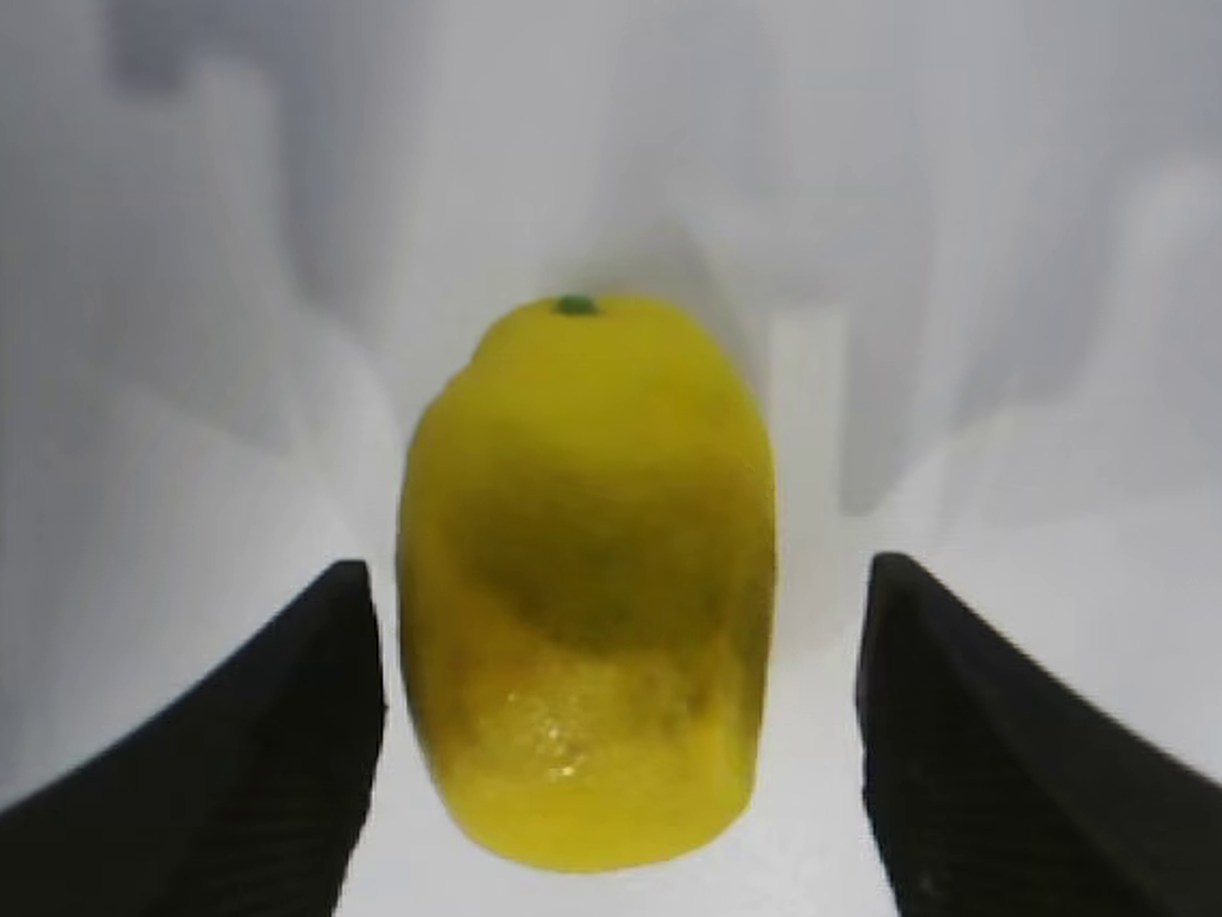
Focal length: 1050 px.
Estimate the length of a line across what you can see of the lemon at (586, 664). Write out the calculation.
True size ≈ 6.9 cm
Endpoints: (586, 298), (586, 872)
Size in the image = 872 − 298 = 574 px
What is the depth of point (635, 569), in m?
0.113
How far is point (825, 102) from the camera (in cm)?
13.8
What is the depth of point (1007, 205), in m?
0.138
